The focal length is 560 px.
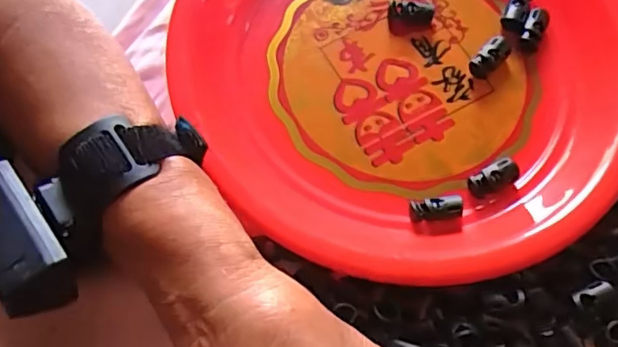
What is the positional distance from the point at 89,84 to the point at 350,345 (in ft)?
0.546

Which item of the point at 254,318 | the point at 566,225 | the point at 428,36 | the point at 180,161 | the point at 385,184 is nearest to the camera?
the point at 254,318

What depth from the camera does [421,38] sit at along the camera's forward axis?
0.333m

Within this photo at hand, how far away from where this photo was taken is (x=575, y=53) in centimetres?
33.1

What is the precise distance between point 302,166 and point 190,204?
0.090m

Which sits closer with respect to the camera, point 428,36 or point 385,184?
point 385,184

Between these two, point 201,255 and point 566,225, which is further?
point 566,225

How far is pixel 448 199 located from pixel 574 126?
8.9 cm

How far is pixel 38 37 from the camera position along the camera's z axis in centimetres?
26.3

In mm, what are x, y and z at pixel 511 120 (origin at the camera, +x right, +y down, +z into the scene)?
(116, -30, 319)

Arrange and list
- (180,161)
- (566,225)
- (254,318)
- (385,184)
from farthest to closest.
(385,184) > (566,225) > (180,161) > (254,318)

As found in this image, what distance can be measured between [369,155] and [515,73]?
10.2cm

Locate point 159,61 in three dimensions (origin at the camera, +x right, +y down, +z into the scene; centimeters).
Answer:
(-8.7, -6.5, 32.4)

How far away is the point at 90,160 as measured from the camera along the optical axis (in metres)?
0.236

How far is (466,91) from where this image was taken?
0.321 meters

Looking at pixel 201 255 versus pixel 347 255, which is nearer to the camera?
pixel 201 255

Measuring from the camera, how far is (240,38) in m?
0.327

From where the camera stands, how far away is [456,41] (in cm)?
33.5

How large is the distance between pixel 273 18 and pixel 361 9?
5.5 cm

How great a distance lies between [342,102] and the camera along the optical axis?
31.6 centimetres

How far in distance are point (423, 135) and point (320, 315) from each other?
140mm

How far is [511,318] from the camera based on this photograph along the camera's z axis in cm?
26.6

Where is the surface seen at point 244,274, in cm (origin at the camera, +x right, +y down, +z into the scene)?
(-2.5, 3.9, 21.3)
